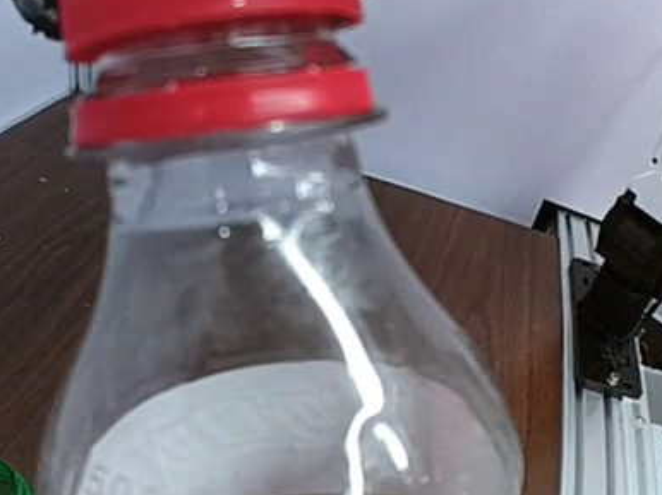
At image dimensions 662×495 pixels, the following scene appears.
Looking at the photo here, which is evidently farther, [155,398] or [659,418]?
[659,418]

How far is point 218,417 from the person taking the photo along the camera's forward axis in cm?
5.7

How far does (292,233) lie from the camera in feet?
0.201

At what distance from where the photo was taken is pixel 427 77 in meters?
0.689

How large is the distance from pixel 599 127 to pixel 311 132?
27.49 inches

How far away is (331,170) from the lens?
65 mm

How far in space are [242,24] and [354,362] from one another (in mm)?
37

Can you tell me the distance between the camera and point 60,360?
401 millimetres

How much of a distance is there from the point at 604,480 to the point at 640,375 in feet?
0.445

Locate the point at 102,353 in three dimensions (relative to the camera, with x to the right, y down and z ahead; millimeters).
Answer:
(-27, 13, 63)

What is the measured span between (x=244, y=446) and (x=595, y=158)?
0.727 meters

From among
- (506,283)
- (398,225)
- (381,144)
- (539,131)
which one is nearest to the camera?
(506,283)

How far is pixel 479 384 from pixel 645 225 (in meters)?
0.458

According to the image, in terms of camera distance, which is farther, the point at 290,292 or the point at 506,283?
the point at 506,283

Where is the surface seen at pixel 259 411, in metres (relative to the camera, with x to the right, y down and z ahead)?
(-0.007, 0.017, 0.057)

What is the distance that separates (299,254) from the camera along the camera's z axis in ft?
0.201

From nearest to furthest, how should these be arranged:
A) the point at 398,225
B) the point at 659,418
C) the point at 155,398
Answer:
the point at 155,398, the point at 659,418, the point at 398,225

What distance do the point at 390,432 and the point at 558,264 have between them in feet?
2.071

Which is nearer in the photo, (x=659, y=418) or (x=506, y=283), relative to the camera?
(x=659, y=418)

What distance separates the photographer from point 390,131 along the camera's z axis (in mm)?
742

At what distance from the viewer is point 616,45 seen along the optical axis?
1.965 feet

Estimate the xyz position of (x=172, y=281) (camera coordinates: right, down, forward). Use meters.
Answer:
(-0.017, 0.004, 0.060)

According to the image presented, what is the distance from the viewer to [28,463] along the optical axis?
1.069 ft
